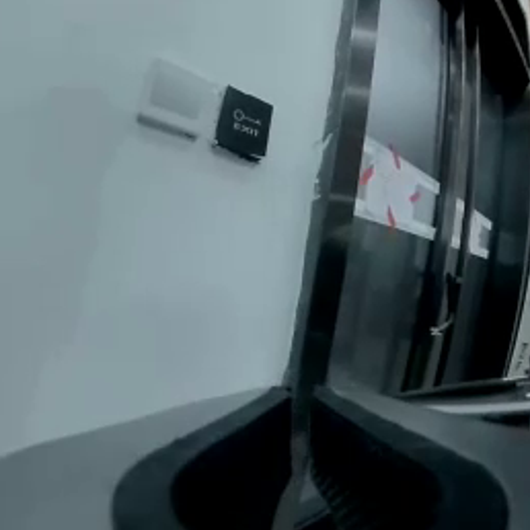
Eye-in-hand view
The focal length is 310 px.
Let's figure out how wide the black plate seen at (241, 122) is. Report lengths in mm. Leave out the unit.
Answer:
70
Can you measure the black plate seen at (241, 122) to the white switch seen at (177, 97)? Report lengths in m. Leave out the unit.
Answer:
0.093
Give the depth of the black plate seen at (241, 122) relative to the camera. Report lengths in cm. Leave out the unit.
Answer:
40.7
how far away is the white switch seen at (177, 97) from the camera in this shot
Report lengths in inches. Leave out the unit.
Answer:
13.8
